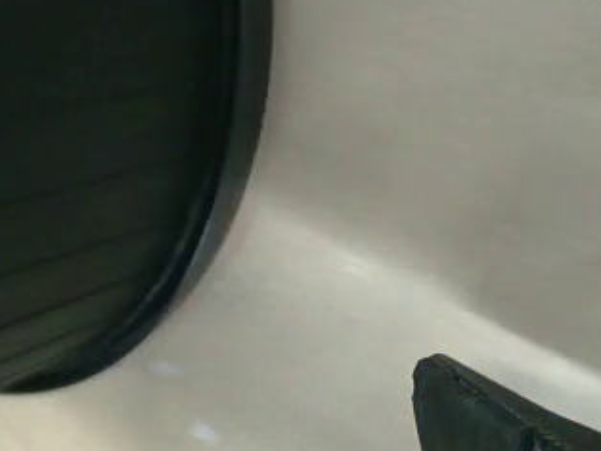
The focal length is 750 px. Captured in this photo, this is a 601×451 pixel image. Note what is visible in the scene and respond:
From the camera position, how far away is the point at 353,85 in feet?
0.554

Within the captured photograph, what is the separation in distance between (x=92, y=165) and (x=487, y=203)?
0.081 metres

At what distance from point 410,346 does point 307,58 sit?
7.0 centimetres

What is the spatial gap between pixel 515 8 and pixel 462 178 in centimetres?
3.4

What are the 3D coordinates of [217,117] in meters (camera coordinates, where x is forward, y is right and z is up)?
(0.172, -0.019, 0.024)

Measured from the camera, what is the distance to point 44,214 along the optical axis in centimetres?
13.7

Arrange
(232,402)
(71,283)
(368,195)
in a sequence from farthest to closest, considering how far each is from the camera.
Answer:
(232,402), (368,195), (71,283)

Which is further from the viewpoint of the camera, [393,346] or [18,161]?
[393,346]

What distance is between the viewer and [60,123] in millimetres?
134

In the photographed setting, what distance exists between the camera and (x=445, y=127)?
16.2 cm

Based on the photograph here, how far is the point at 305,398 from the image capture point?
0.645 ft

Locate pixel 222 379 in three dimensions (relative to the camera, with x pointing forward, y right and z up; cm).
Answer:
(20.8, -2.2, -4.3)

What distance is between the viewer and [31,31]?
0.125 metres

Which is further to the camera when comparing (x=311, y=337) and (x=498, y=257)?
(x=311, y=337)

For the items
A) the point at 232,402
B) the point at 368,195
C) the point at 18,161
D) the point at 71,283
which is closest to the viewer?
the point at 18,161

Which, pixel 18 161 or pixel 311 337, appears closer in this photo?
pixel 18 161

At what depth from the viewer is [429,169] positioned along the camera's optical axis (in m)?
0.166

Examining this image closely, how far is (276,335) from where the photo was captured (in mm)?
196

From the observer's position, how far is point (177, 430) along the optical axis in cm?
22.2

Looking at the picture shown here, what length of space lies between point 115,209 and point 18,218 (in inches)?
0.96

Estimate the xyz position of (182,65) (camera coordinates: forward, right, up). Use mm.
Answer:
(157, -25, 33)

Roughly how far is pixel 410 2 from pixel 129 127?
0.062 metres

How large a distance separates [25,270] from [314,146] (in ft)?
0.238
